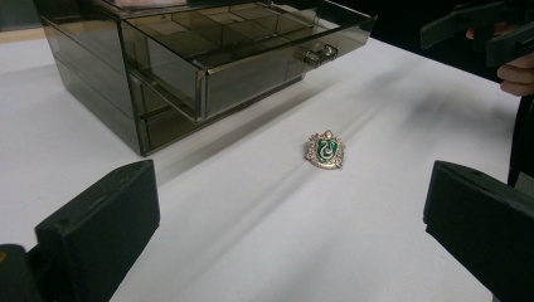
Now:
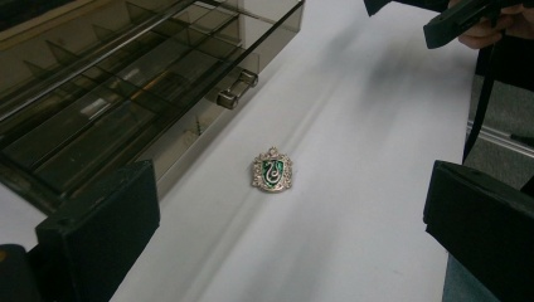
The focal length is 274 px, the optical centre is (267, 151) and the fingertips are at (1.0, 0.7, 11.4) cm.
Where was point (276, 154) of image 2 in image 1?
[331, 136]
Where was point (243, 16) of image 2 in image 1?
[316, 27]
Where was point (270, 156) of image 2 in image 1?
[325, 136]
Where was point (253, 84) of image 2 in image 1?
[333, 57]
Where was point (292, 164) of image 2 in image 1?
[345, 148]
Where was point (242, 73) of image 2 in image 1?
[325, 46]
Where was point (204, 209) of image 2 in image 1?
[258, 167]
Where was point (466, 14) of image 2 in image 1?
[527, 37]
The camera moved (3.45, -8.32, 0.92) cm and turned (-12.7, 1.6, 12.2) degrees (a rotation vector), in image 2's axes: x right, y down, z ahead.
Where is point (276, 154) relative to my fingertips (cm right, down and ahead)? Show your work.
In image 1: (331, 136)
Lens distortion: small
Without the rotation = (331, 136) rotated by (12.7, -1.6, -12.2) degrees = (314, 61)
Parallax in y = 61 − 154 = -93 px
Pixels from centre = 61 − 151 = -90 px
Depth = (focal length × move down − pixels from centre × move ahead) / parallax = (274 × (-8.32) − (-90) × 0.92) / (-93) = (-2279.68 − (-82.8)) / (-93) = -2196.88 / (-93) = 23.6 cm
Right of the camera = (x − centre x) × depth / focal length = (276 − 267) × 23.6 / 274 = 0.8 cm
Down from the camera = (y − centre y) × depth / focal length = (154 − 151) × 23.6 / 274 = 0.3 cm
Offset = (right, down, depth) − fingertips = (0.8, 0.3, 23.6) − (1.0, 0.7, 11.4) = (-0.2, -0.4, 12.2) cm
Would the fingertips close on that exact spot? no
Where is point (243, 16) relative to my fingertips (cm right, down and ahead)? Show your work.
In image 1: (316, 27)
Lens distortion: small
Without the rotation = (316, 27) rotated by (12.7, -1.6, -12.2) degrees = (277, -63)
Parallax in y = -63 − 16 = -79 px
Pixels from centre = -63 − 151 = -214 px
Depth = (focal length × move down − pixels from centre × move ahead) / parallax = (274 × (-8.32) − (-214) × 0.92) / (-79) = (-2279.68 − (-196.88)) / (-79) = -2082.8 / (-79) = 26.4 cm
Right of the camera = (x − centre x) × depth / focal length = (243 − 267) × 26.4 / 274 = -2.3 cm
Down from the camera = (y − centre y) × depth / focal length = (16 − 151) × 26.4 / 274 = -13.0 cm
Offset = (right, down, depth) − fingertips = (-2.3, -13.0, 26.4) − (1.0, 0.7, 11.4) = (-3.3, -13.7, 15.0) cm
Would the fingertips close on that exact spot? no
